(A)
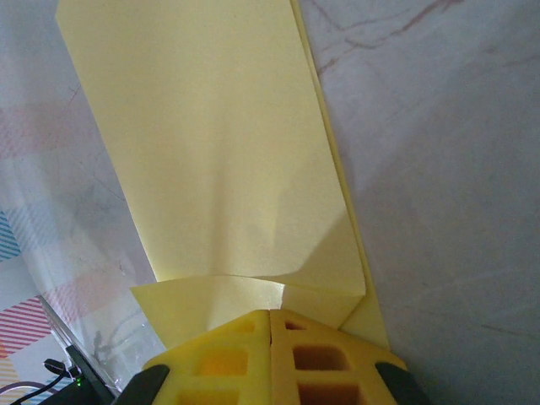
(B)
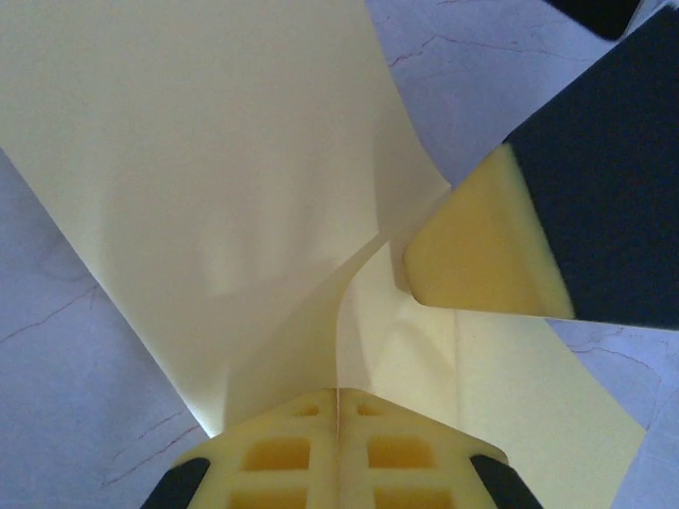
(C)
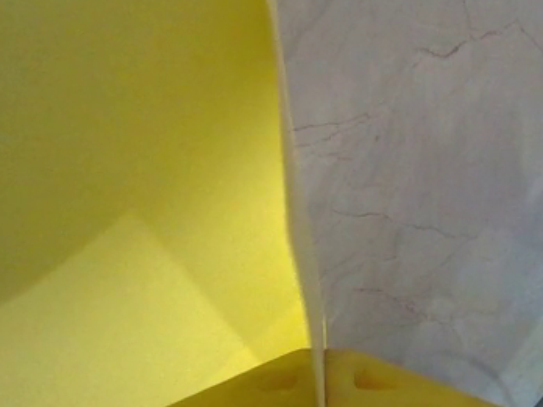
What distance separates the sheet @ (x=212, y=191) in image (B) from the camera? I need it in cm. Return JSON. {"value_cm": 9.8}
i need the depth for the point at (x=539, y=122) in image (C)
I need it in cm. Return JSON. {"value_cm": 26.1}
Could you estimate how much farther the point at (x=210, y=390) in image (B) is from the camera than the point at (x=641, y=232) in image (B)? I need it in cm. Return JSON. {"value_cm": 2.0}
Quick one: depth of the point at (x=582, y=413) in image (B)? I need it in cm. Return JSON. {"value_cm": 13.1}
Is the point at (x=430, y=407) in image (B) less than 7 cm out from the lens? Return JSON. {"value": false}
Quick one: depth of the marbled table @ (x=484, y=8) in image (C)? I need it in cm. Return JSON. {"value_cm": 19.3}
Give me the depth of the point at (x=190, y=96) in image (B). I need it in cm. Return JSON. {"value_cm": 10.2}
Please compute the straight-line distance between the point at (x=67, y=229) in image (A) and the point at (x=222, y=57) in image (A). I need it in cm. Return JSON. {"value_cm": 22.5}
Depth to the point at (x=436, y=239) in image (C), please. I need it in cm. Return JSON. {"value_cm": 21.8}
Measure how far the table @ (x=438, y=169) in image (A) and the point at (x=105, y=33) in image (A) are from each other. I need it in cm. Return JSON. {"value_cm": 10.8}
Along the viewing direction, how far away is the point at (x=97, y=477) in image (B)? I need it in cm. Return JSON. {"value_cm": 7.5}
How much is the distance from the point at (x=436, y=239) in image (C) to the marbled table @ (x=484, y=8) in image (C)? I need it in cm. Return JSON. {"value_cm": 8.2}
